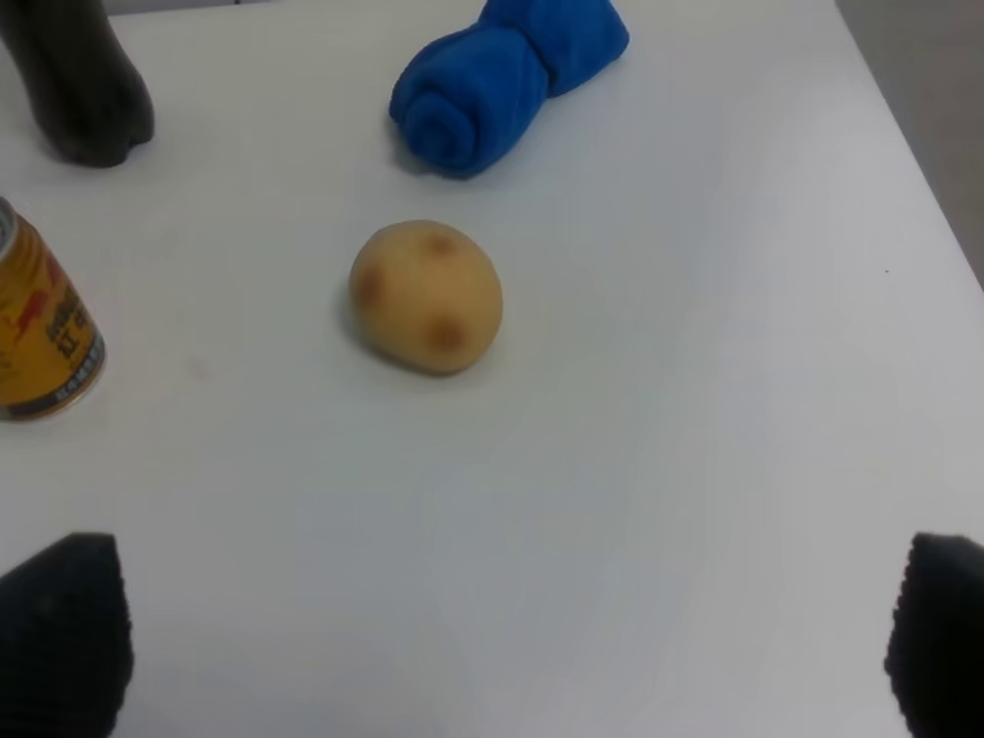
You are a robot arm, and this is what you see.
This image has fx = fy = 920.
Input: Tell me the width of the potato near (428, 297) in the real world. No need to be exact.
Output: To fit around the potato near (428, 297), the fingers should spread 7 cm.
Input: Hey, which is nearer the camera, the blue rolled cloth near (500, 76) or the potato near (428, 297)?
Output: Of the two, the blue rolled cloth near (500, 76) and the potato near (428, 297), the one nearest the camera is the potato.
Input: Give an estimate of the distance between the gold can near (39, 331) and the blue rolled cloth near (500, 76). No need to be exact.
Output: The distance of the gold can near (39, 331) from the blue rolled cloth near (500, 76) is about 26 cm.
